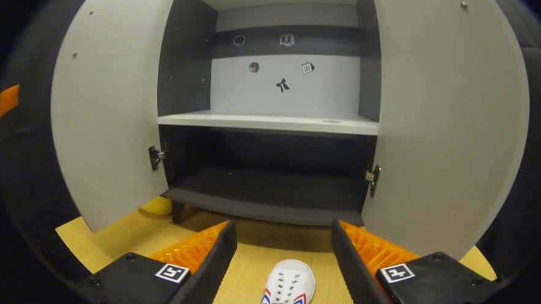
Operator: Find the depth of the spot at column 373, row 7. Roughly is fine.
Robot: about 262 mm
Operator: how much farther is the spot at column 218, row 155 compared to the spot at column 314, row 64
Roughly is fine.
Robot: about 116 mm
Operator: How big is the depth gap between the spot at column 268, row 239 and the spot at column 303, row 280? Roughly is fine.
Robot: about 159 mm
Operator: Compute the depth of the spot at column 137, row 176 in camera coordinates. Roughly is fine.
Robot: about 337 mm
